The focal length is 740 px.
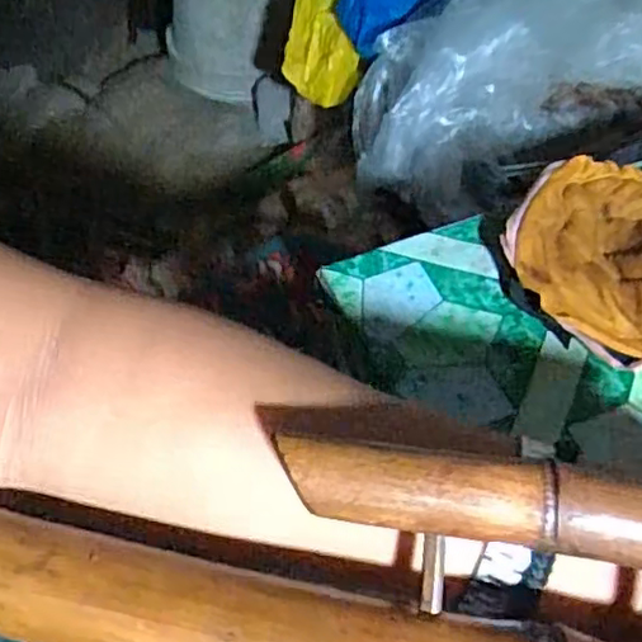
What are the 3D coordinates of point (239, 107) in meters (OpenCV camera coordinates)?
(-0.154, -0.400, 1.354)

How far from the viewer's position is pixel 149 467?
252 mm

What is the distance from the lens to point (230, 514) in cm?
25.1

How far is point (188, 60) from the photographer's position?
140.0 cm

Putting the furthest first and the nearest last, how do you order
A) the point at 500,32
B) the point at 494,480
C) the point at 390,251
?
the point at 500,32 > the point at 390,251 > the point at 494,480

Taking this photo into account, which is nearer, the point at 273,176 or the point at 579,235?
the point at 579,235

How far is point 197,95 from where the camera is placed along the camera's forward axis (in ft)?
4.648

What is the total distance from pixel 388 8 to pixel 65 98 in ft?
3.458

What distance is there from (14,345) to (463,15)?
1.777ft

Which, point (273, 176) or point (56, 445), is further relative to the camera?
point (273, 176)

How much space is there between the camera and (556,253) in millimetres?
404

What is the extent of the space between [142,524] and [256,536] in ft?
0.130

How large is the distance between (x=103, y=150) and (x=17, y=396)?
1.446 m

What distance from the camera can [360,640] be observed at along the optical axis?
20.9 centimetres

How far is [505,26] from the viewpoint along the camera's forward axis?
63.9 cm

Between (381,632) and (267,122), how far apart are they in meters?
1.160

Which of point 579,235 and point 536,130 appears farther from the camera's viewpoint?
point 536,130

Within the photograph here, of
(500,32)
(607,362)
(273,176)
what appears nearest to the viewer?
(607,362)

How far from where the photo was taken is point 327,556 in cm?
24.6

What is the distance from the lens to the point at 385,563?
24.3 cm

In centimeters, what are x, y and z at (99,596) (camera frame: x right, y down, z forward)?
(-6.5, 8.0, 21.7)

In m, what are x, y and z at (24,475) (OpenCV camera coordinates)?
(-0.102, 0.053, 0.254)

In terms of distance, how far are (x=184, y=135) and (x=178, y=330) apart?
4.184 ft
